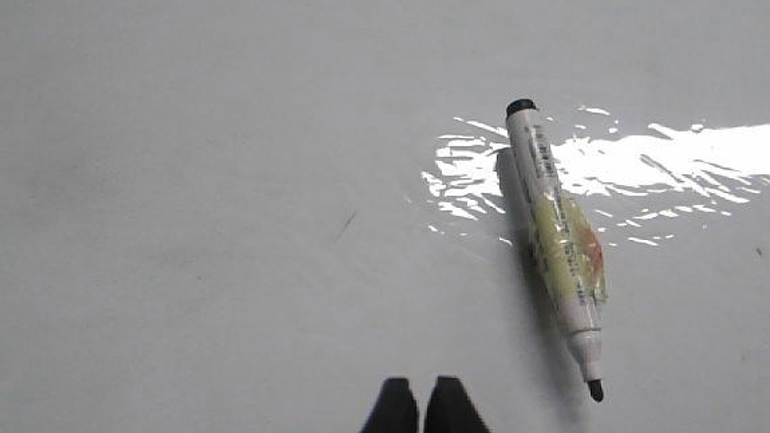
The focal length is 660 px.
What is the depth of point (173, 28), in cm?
32.9
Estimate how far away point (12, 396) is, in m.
0.26
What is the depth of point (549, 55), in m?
0.33
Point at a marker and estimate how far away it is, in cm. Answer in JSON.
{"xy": [568, 251], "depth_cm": 25.9}
